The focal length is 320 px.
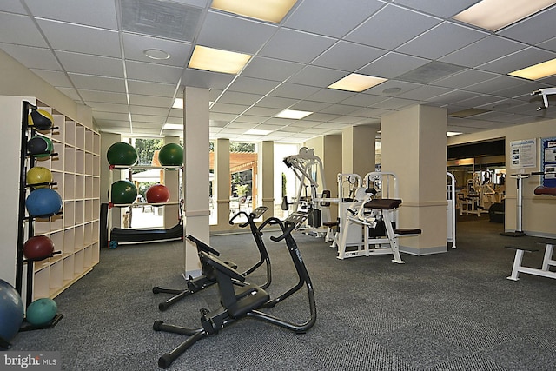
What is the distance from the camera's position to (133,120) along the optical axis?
6.82 metres

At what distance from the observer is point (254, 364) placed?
2305mm

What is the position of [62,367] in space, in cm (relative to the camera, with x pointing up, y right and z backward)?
(-129, -153, -228)

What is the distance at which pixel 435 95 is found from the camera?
5309mm

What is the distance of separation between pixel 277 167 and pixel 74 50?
749 centimetres

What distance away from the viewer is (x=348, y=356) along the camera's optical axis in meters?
2.39

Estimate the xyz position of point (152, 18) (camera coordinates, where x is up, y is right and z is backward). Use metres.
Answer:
(1.48, -1.11, -2.84)

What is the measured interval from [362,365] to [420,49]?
3209mm

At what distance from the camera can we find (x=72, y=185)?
4336 millimetres

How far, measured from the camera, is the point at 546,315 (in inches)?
122

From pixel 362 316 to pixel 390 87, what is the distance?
3.41 m

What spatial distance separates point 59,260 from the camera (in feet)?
13.0

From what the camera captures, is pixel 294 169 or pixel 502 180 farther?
pixel 502 180

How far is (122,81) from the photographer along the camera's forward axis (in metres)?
4.43

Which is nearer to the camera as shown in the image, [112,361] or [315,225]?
[112,361]

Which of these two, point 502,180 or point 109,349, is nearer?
point 109,349

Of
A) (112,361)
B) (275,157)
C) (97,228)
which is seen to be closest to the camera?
(112,361)

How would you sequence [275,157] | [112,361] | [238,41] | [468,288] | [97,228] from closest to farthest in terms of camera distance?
[112,361] < [238,41] < [468,288] < [97,228] < [275,157]

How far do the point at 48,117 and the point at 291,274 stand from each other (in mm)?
3451

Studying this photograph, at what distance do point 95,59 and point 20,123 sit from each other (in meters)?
1.15

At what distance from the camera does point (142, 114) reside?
630cm

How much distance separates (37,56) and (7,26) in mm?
700

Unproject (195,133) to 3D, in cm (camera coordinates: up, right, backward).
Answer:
(75, -120, -462)
